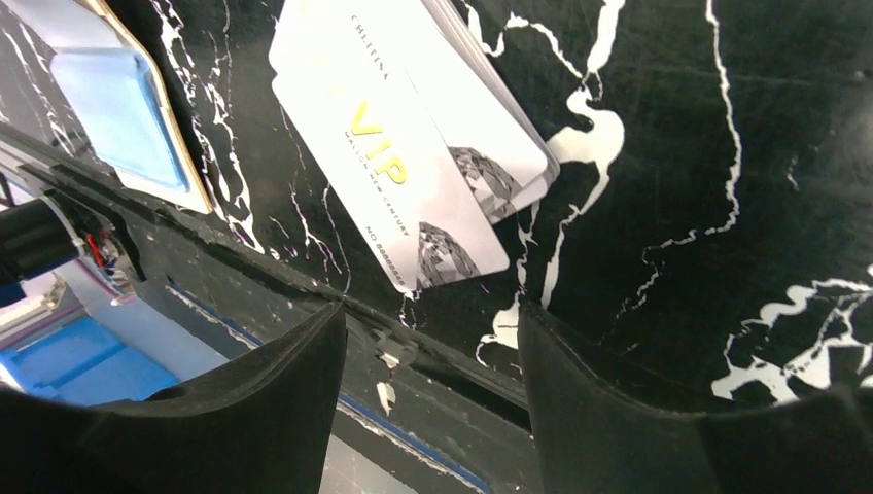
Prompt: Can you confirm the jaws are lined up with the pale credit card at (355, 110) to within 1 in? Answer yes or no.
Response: no

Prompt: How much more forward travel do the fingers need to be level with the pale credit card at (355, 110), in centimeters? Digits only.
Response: 3.8

